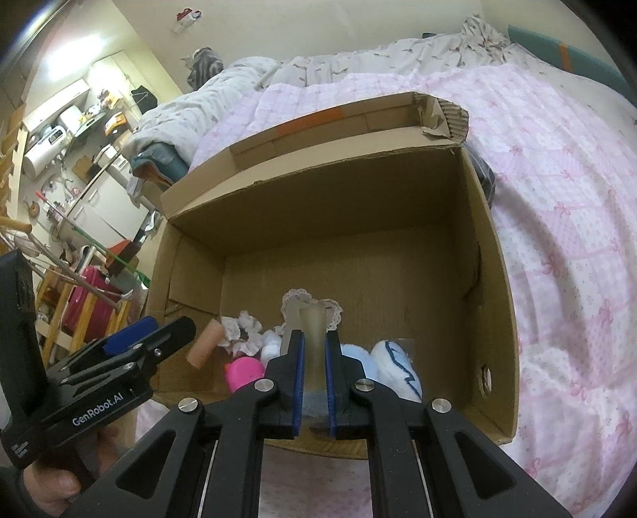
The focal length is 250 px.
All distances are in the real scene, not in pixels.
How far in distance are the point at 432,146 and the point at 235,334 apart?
23.7cm

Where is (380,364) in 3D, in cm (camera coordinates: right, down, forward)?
(3.9, 5.3, 13.8)

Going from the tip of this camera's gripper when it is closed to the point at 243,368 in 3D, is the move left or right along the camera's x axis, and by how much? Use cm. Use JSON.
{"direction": "left", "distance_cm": 6.9}

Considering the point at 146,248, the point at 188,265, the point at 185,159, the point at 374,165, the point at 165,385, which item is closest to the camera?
the point at 374,165

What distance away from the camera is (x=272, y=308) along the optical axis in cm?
25.6

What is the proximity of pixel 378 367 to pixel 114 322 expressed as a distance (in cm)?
162.2

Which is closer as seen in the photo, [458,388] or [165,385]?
[458,388]

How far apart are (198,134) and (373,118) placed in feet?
1.515

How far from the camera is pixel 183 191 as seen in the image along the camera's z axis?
0.811 feet

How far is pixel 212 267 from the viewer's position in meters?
0.281

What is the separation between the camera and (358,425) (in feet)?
0.208

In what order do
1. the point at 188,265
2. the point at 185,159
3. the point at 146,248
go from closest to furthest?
the point at 188,265
the point at 185,159
the point at 146,248

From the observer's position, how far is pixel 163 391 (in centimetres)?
18.4

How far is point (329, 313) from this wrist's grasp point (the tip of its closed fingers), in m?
0.092

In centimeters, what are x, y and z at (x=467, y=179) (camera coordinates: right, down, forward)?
(9.8, -6.3, 12.8)

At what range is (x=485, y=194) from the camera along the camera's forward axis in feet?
0.630

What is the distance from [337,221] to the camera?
227 millimetres

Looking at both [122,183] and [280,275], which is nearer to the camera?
[280,275]

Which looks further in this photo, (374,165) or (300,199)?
(300,199)

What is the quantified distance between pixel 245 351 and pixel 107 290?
1.770 metres

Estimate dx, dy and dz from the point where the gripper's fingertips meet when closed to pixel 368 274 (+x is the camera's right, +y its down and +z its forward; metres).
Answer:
(0.049, -0.038, 0.100)

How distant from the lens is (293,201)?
0.652 ft

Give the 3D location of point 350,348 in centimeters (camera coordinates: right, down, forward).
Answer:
(2.0, 4.2, 13.9)

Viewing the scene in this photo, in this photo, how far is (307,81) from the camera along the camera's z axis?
66.2cm

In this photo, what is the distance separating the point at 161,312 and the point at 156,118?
68.7 centimetres

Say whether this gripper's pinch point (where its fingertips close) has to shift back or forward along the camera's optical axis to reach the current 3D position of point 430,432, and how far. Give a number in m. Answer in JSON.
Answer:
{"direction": "back", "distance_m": 0.073}

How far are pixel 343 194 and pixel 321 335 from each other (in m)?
0.117
